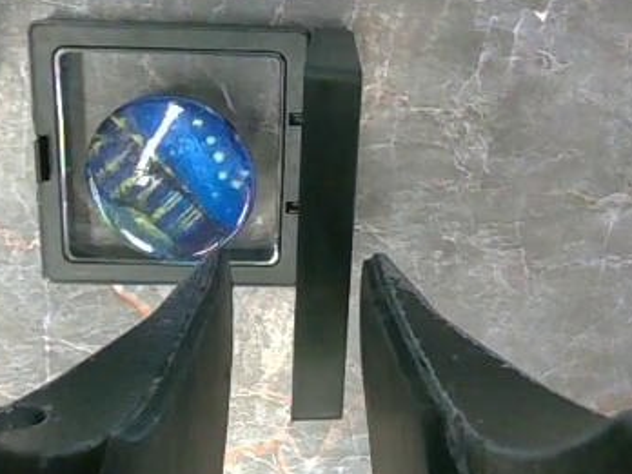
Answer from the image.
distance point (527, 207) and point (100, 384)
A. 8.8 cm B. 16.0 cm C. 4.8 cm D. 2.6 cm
B. 16.0 cm
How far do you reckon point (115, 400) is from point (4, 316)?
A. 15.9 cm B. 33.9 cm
A. 15.9 cm
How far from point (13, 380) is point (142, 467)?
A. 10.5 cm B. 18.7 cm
B. 18.7 cm
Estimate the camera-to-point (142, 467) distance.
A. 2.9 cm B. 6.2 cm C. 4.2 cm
B. 6.2 cm
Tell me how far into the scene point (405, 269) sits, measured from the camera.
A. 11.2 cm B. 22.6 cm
B. 22.6 cm
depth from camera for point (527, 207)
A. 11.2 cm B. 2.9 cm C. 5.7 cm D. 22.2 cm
D. 22.2 cm
